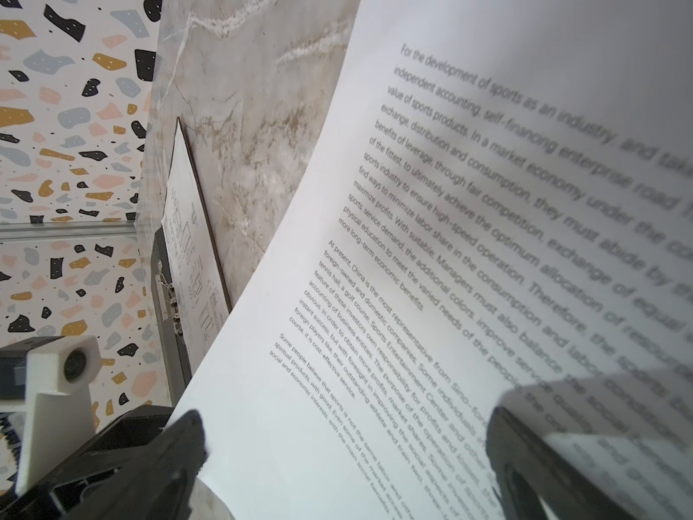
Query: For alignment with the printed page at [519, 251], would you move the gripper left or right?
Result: right
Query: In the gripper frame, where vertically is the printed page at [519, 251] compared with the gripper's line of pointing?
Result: 5.0cm up
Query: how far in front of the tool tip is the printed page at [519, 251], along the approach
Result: roughly 1.5cm
